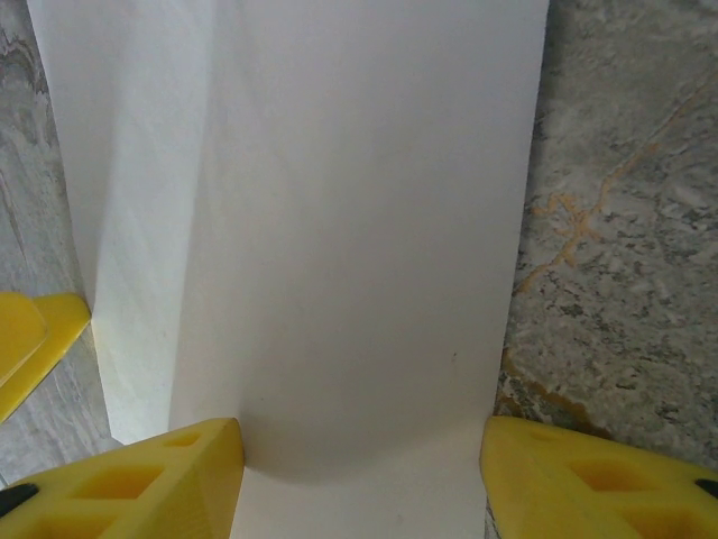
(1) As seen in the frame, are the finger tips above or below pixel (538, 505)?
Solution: Above.
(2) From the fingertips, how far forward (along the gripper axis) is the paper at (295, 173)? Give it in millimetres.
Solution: 40
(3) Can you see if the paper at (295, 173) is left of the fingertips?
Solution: Yes.
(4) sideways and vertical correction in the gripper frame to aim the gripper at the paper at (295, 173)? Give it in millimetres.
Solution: 17 to the left; 47 up
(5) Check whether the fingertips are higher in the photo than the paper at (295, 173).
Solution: No.
